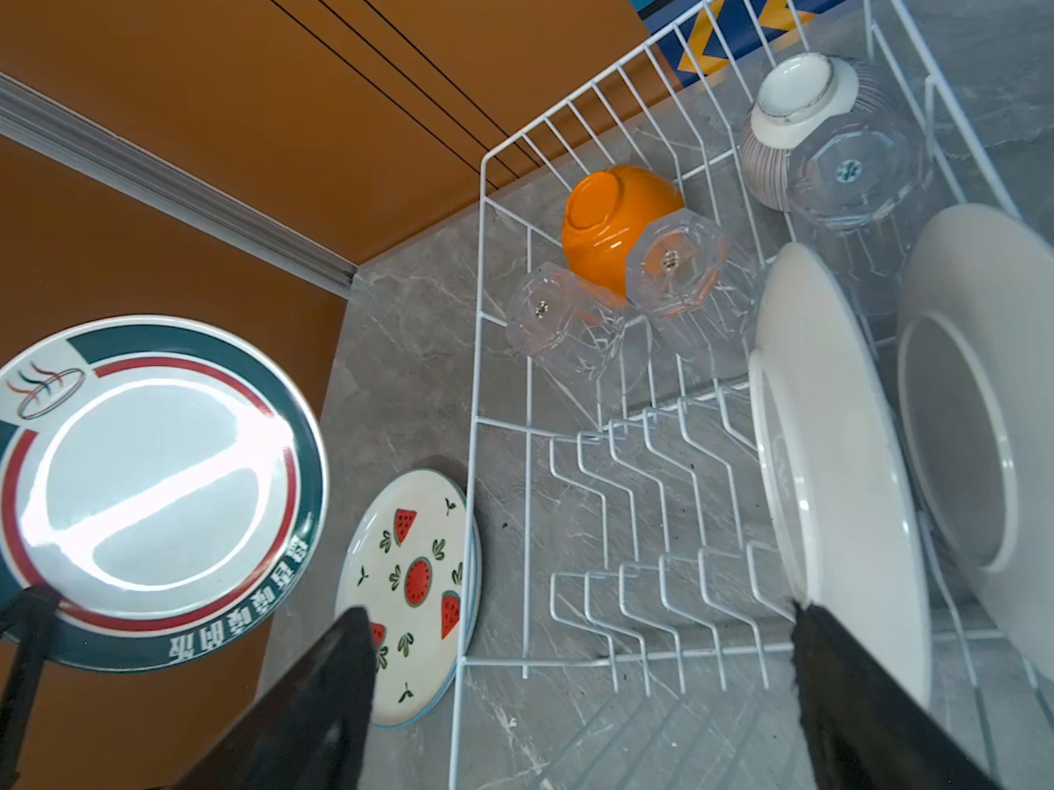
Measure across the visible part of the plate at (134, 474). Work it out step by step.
Physical span ≈ 18.0 cm
Edge pixels: (132, 316), (132, 671)
Span in pixels = 671 - 316 = 355 px
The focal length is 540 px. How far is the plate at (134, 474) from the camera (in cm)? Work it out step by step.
Depth = focal length · physical span / span in pixels = 540 · 18.0 / 355 = 27.4 cm
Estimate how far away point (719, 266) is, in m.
0.315
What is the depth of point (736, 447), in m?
0.383
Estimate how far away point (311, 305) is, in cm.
85.3
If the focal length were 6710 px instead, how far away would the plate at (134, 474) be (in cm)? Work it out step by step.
Depth = focal length · physical span / span in pixels = 6710 · 18.0 / 355 = 340.2 cm
